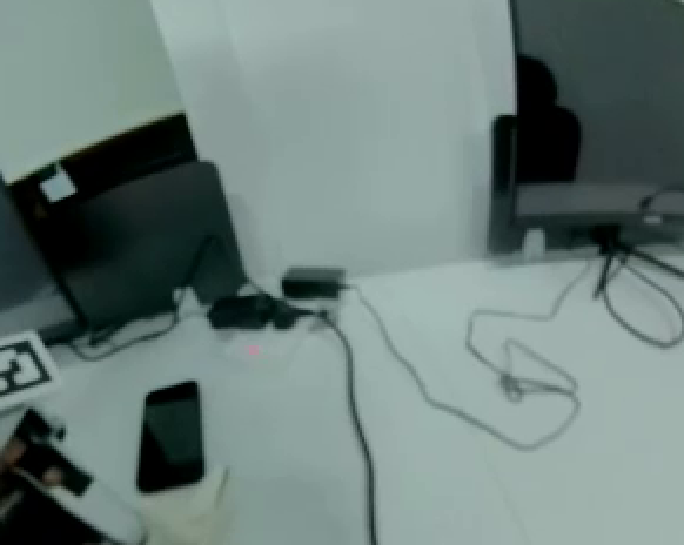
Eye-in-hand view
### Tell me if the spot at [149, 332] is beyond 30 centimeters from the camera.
yep

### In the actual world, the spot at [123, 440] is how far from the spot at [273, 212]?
They're about 47.4 centimeters apart.

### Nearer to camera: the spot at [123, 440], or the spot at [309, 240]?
The spot at [123, 440] is nearer.

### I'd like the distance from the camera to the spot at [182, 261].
Depth: 57.3 centimeters.

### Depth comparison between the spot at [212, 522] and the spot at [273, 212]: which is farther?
I think the spot at [273, 212].

